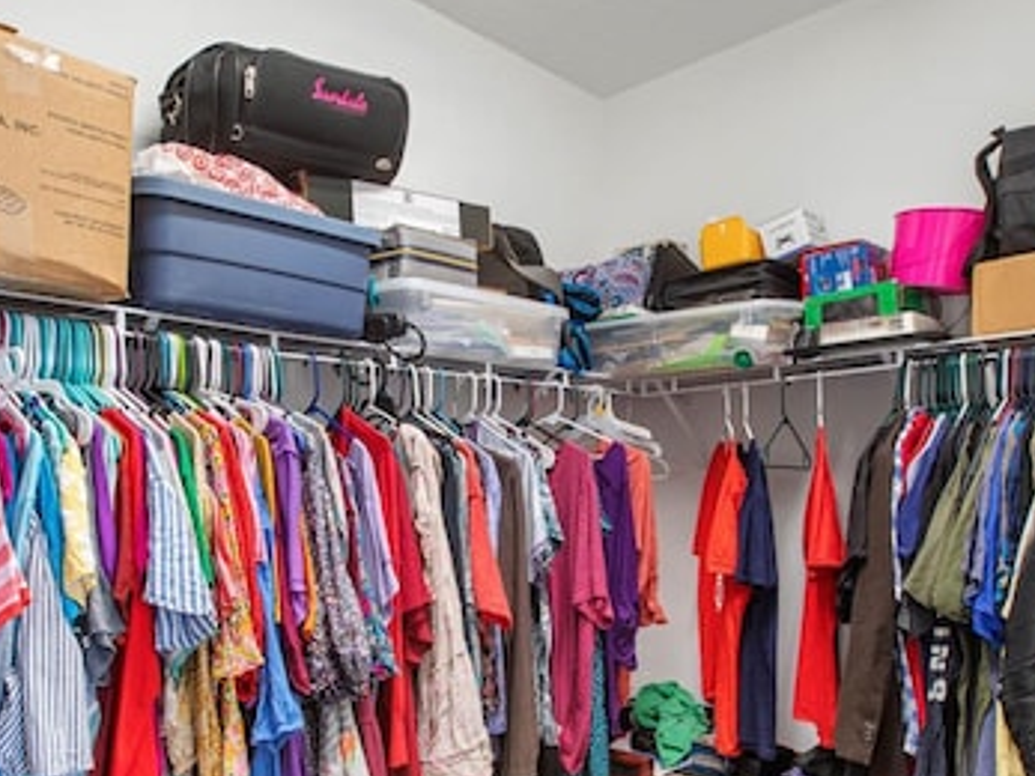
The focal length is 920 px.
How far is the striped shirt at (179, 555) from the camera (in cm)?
148.7
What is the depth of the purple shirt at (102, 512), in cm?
149.6
